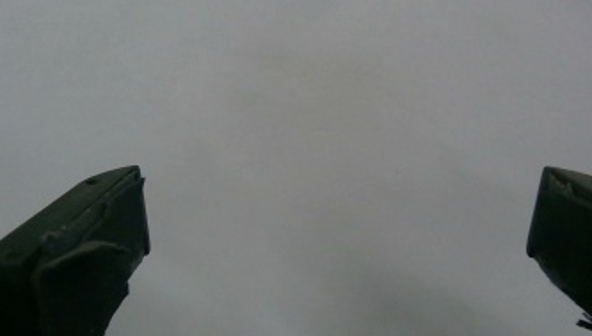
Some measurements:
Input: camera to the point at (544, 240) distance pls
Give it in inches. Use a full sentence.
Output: The z-distance from the camera to the point at (544, 240) is 3.3 inches.
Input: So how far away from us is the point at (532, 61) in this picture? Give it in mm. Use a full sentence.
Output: From the lens, the point at (532, 61) is about 185 millimetres away.
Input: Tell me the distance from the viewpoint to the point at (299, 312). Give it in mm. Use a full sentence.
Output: The point at (299, 312) appears at a camera distance of 141 millimetres.
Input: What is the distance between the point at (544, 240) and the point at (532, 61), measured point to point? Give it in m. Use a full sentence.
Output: A straight line from the point at (544, 240) to the point at (532, 61) would be 0.137 metres long.
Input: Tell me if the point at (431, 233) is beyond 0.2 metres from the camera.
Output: no
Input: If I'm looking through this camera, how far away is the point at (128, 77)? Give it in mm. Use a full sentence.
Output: The point at (128, 77) has a depth from the camera of 189 millimetres.
